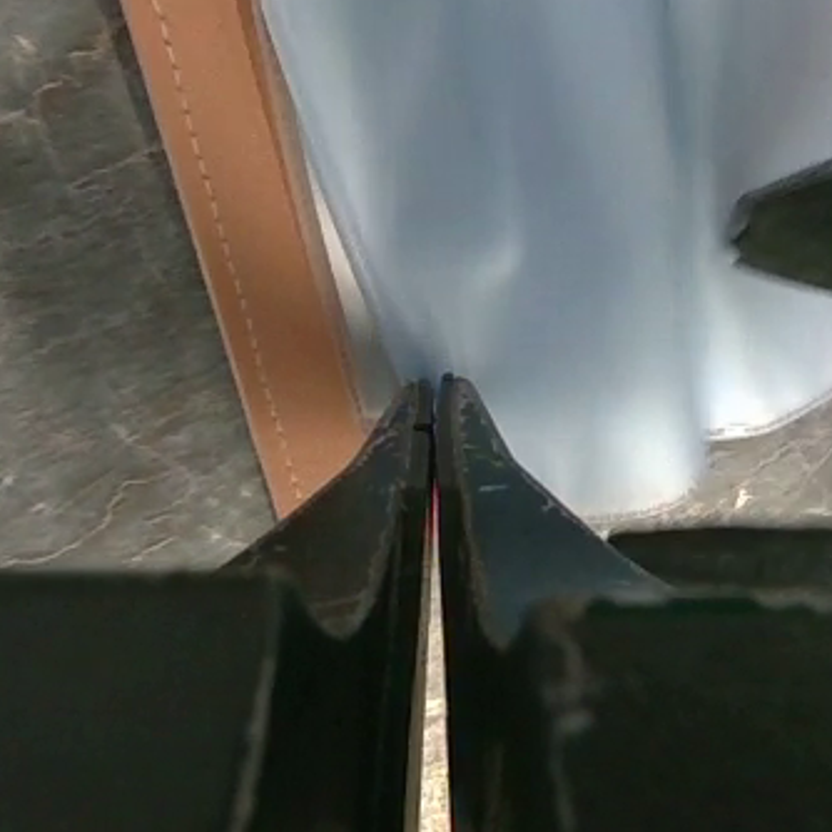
Does the ray from the fingers go within 4 cm of the tan cover near (193, 105)?
no
What depth does the camera see the tan cover near (193, 105) at in centimeters? Roughly is fine.
Looks like 13 cm.
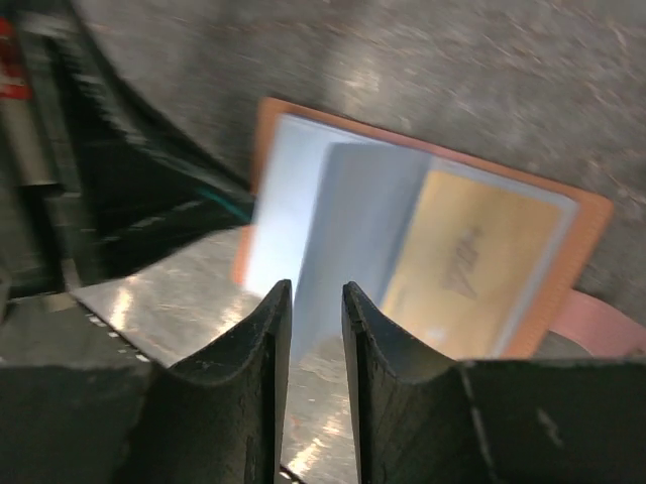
Does the ray from the fingers go within 4 cm of the gold card near (474, 262)?
no
What depth does the camera see the gold card near (474, 262) at in centimeters? Roughly is fine.
Looks like 18 cm.
